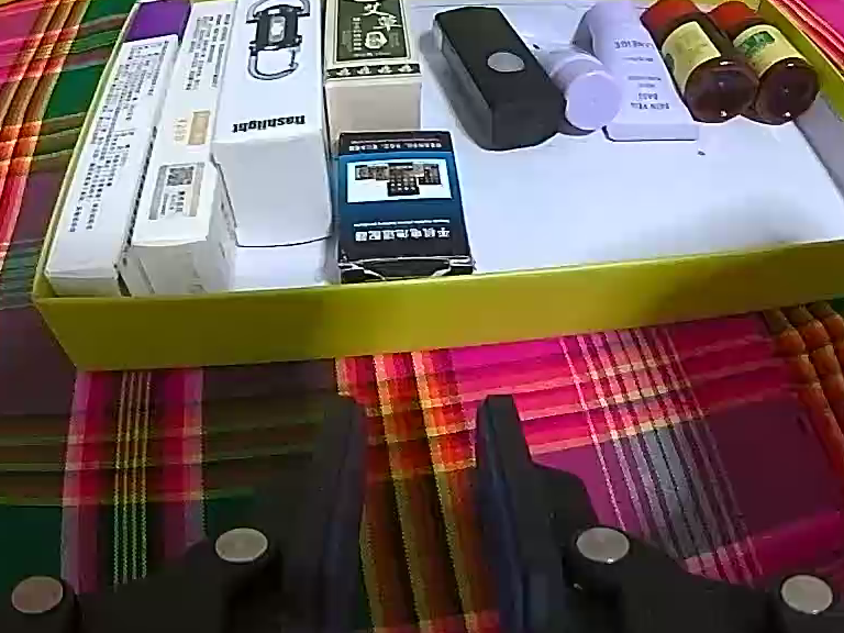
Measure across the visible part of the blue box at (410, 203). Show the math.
Real span ≈ 3.5 cm
Edge pixels: (337, 207), (461, 201)
Span in the image = √((461 - 337)² + (207 - 201)²) = 124 px
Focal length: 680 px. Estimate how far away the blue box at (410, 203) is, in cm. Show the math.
Distance = focal length × real span / span in the image = 680 × 3.5 / 124 = 19.2 cm
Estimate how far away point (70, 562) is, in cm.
13.9
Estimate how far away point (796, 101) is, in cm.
24.7
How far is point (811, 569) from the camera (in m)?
0.139
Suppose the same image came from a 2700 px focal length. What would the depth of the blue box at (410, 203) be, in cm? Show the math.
Distance = focal length × real span / span in the image = 2700 × 3.5 / 124 = 76.2 cm
